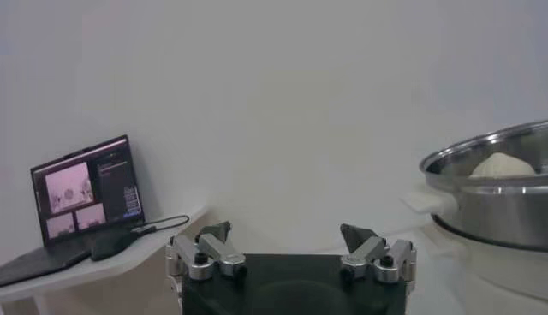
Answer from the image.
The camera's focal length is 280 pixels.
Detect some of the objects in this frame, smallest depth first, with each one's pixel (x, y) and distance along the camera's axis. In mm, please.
- stainless steel steamer pot: [508, 212], 268 mm
- white steamed bun: [498, 164], 410 mm
- black computer mouse: [111, 243], 541 mm
- black laptop: [80, 196], 830 mm

